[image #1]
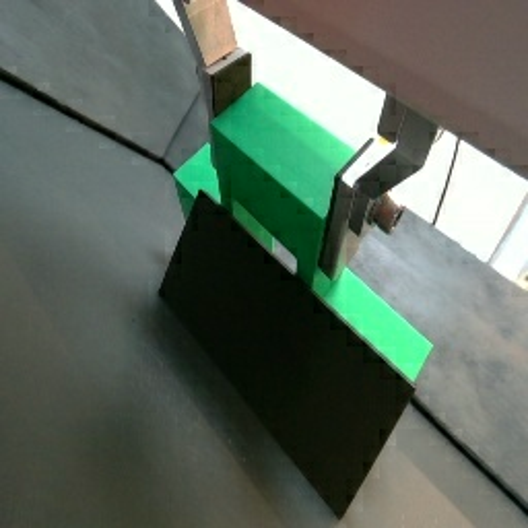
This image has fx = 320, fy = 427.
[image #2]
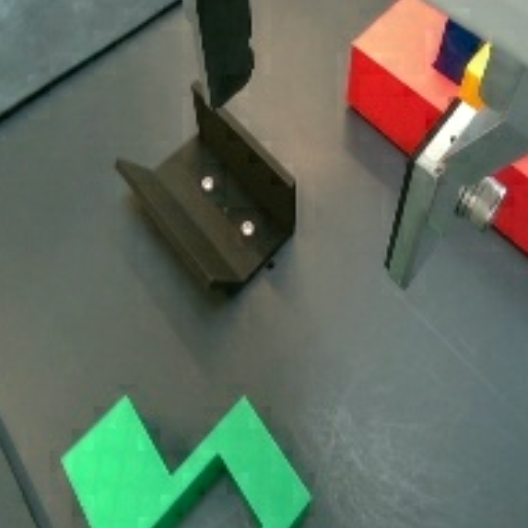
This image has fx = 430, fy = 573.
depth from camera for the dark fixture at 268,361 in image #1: 14.2 cm
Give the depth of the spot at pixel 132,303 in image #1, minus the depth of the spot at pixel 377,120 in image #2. -24.6 cm
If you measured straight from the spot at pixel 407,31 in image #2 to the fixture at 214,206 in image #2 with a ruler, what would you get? 21.0 cm
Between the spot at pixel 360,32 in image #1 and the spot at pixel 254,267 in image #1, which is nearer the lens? The spot at pixel 360,32 in image #1
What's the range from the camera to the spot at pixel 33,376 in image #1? 9.0 cm
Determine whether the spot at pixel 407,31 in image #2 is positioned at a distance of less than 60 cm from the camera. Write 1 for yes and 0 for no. 1
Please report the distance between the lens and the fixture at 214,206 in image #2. 36.3 cm
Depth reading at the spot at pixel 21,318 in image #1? 10.3 cm
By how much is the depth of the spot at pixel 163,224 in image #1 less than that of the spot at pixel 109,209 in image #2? 10.1 cm
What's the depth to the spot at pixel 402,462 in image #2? 27.9 cm
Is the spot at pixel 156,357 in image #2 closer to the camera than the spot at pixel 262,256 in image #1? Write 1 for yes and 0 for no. 0
